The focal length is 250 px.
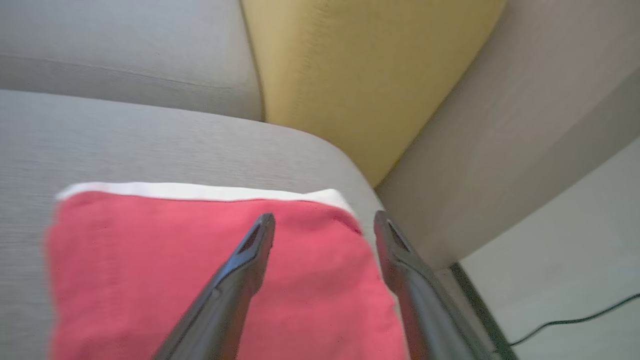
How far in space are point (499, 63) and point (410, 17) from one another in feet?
0.608

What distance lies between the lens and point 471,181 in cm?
44.6

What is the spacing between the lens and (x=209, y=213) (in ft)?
0.614

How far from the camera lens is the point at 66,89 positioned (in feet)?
1.003

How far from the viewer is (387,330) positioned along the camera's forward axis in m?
0.179

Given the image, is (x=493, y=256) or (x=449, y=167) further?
(x=493, y=256)

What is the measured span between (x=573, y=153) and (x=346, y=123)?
1.211 ft

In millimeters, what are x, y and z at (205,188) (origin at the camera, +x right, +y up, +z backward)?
(-95, 9, -202)

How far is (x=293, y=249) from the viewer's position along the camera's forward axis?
0.192 metres

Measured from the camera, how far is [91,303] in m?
0.127

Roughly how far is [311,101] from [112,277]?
348mm

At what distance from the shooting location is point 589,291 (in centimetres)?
45.6

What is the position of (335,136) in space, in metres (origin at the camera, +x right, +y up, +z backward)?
(0.028, 0.117, -0.455)

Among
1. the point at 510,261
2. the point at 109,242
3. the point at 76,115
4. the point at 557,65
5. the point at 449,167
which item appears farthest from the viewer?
the point at 510,261

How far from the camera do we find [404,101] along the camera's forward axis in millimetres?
430

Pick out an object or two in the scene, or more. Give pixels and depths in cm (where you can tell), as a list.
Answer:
- black cable [575, 321]
- grey sofa seat [124, 140]: 20.7 cm
- folded red garment [150, 279]: 14.4 cm

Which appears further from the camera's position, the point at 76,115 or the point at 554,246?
the point at 554,246

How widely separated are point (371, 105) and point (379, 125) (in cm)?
5.0
